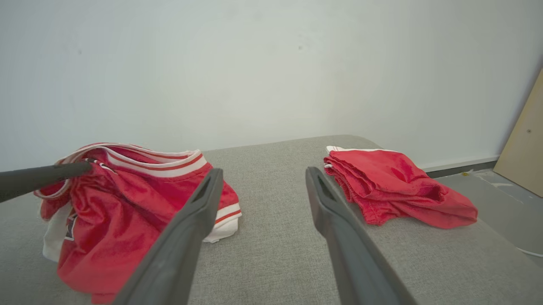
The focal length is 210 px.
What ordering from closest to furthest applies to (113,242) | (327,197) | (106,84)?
1. (327,197)
2. (113,242)
3. (106,84)

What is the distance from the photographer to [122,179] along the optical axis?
20.6 cm

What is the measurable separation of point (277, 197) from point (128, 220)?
7.33 inches

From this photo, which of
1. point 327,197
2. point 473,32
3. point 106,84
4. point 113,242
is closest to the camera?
point 327,197

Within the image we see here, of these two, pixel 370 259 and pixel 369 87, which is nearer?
pixel 370 259

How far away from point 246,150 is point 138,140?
380 millimetres

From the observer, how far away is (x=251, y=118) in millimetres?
639

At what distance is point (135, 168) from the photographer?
0.207 meters

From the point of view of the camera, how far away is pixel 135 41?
506 millimetres

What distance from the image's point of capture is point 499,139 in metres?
0.823

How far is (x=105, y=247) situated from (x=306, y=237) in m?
0.208

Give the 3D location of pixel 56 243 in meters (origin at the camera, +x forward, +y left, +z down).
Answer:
(0.238, 0.265, 0.092)

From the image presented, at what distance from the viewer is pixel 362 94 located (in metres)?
0.653

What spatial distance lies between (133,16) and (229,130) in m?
0.362

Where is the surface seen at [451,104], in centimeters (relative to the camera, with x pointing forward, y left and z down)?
(71.3, -64.2, -22.9)

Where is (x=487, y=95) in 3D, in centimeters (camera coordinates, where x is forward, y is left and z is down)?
(71.8, -79.6, -26.9)

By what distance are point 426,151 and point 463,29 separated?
0.415m

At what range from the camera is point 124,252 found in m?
0.198

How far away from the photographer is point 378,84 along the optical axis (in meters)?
0.645

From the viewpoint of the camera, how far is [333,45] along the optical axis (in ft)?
1.888

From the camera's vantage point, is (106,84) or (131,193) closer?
(131,193)

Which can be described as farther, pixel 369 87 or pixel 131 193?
pixel 369 87

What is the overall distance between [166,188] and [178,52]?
47.4cm
